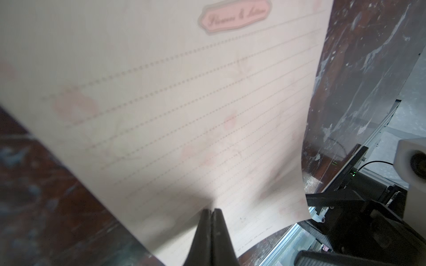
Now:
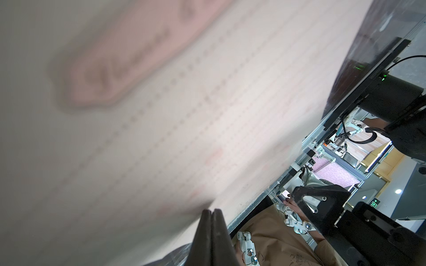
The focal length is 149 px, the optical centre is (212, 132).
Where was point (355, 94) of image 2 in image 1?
[336, 184]
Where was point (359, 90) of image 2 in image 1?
[335, 183]
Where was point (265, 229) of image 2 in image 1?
out of view
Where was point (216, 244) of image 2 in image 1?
on the gripper
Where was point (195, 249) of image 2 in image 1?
on the gripper
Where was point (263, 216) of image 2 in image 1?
out of view
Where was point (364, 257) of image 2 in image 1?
out of view
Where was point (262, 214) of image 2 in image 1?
out of view
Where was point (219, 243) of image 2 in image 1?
on the gripper
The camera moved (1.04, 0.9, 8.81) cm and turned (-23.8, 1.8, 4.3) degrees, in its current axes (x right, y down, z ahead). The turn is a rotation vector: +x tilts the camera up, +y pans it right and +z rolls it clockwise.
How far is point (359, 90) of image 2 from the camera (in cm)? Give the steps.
Match in image 1: (335, 183)
Lens distortion: small
With the camera's turn undone = (335, 183) rotated by (23.8, -1.8, -4.3) degrees = (324, 110)
Shift in x = 324 - 359 = -35 px
Pixels from centre = 324 - 212 = 112 px
Depth = (focal length * move right - pixels from centre * move ahead) / shift = (149 * 1.04 - 112 * 8.81) / (-35) = (154.96 - 986.72) / (-35) = -831.76 / (-35) = 23.8 cm
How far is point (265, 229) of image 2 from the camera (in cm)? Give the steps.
Match in image 1: out of view, so can't triangulate
Depth ~ 82.3 cm
